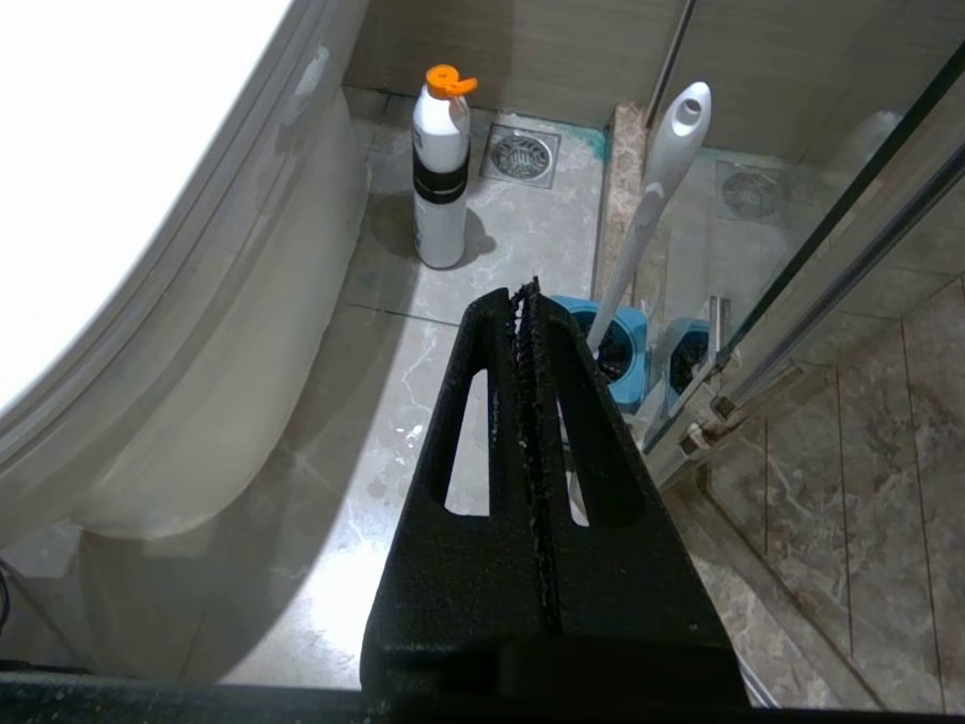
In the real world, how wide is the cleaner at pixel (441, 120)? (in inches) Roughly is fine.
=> 2 inches
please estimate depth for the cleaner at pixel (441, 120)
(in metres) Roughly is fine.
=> 0.65 metres
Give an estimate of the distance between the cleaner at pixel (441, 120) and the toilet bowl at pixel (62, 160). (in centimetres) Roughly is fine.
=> 37 centimetres
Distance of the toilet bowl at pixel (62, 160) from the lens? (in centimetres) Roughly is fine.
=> 35 centimetres
